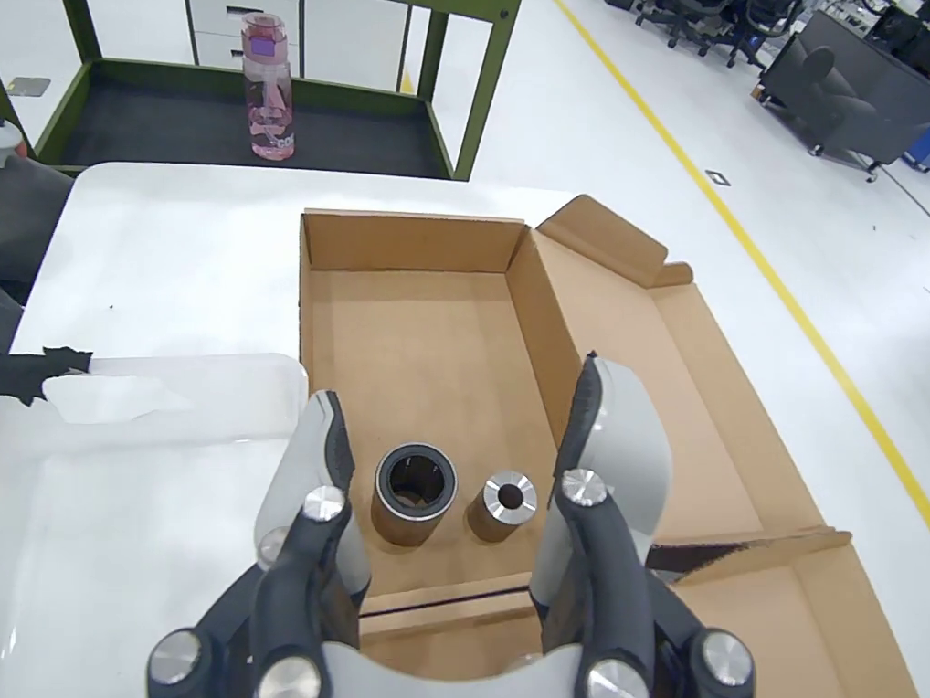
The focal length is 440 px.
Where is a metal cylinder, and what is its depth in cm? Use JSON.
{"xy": [396, 521], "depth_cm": 26.9}
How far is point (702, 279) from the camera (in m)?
1.644
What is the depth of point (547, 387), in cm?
40.1
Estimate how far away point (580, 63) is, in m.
2.491
